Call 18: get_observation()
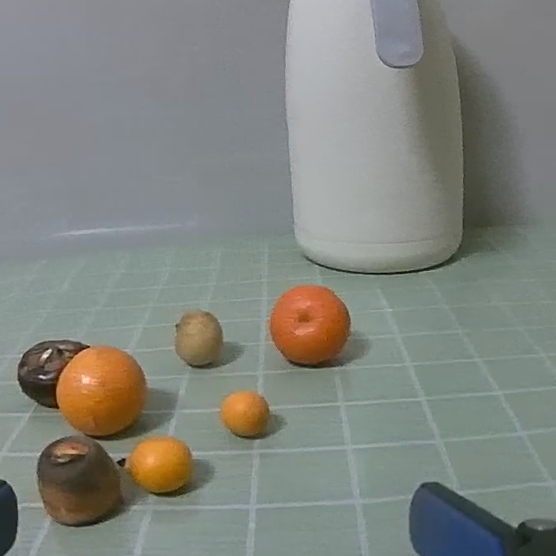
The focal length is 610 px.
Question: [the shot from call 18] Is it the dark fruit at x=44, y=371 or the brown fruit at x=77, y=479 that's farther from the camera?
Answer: the dark fruit

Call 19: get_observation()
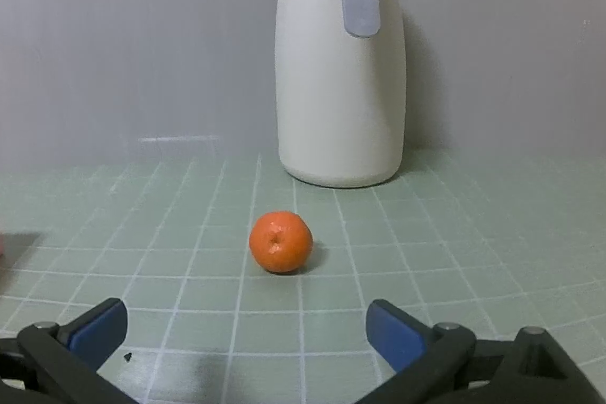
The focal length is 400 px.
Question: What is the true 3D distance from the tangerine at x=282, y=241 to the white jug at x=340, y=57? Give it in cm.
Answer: 16.4 cm

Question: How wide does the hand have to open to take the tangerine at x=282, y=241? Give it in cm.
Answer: 3.8 cm

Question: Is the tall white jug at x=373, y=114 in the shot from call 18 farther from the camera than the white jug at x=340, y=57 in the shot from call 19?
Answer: yes

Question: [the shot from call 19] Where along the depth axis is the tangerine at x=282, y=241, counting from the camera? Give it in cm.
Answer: 22.8 cm

